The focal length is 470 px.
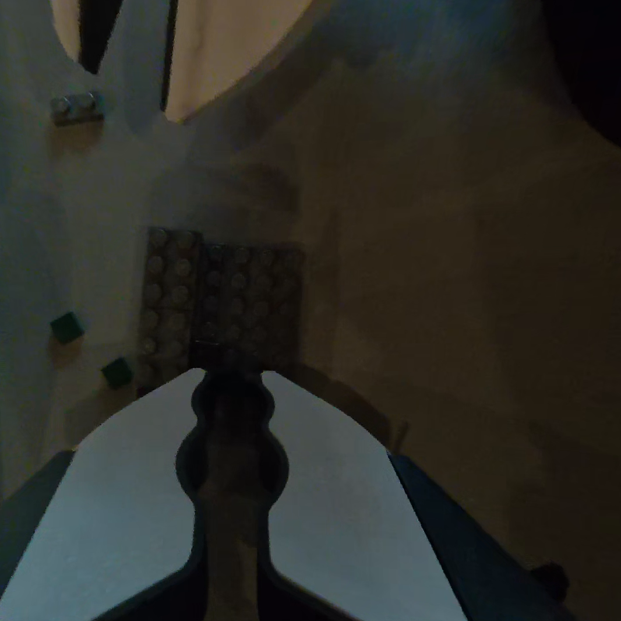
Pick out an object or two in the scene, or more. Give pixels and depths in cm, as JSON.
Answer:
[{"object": "small grey brick", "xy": [76, 109], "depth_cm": 15.7}, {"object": "dark grey studded plate", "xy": [218, 297], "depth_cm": 15.2}]

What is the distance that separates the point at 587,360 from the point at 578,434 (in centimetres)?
2.4

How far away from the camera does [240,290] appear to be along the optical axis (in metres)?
0.154

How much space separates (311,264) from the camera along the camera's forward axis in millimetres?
160

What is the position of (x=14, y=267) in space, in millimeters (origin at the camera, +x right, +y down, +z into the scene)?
(-98, -14, 148)

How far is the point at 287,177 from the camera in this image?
16.5cm

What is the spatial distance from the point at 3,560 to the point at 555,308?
16.7cm

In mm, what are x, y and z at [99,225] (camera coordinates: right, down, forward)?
(-70, -27, 154)

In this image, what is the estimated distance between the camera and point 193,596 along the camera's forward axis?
0.210 feet

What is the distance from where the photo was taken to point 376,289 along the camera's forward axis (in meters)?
0.161

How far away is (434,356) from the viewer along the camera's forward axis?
0.522 feet

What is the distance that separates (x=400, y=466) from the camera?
0.299 feet

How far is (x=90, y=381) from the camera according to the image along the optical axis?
0.470 ft
